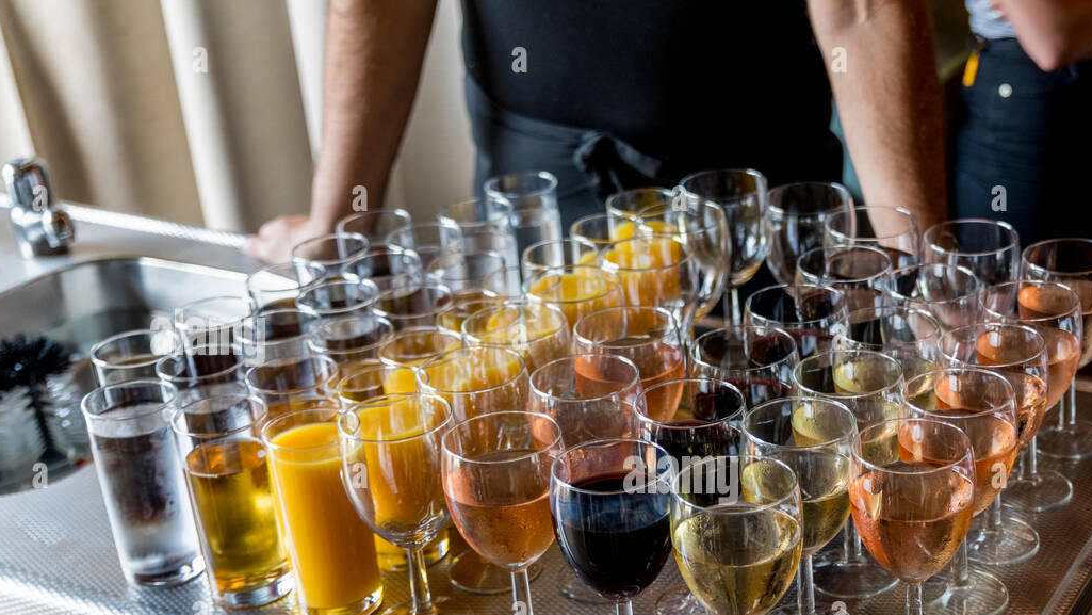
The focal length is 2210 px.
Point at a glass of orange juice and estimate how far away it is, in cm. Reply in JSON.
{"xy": [403, 507], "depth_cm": 121.1}
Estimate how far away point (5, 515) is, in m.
1.393
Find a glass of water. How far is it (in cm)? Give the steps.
Pixel: (144, 483)
Opposite edges: (121, 386), (166, 585)
Size in the image = √((166 − 121)² + (585 − 386)²) = 204 px
True size ≈ 11.9 cm
Depth = focal length × true size / size in the image = 2210 × 11.9 / 204 = 128.9 cm
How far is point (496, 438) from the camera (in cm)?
121.7
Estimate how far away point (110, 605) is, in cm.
129.6
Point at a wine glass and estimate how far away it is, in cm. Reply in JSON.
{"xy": [617, 557], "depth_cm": 113.7}
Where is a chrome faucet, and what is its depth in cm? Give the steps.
Pixel: (35, 210)
Opposite edges: (16, 158), (52, 254)
Size in the image = √((52 − 16)² + (254 − 158)²) = 103 px
True size ≈ 8.5 cm
Depth = focal length × true size / size in the image = 2210 × 8.5 / 103 = 182.4 cm
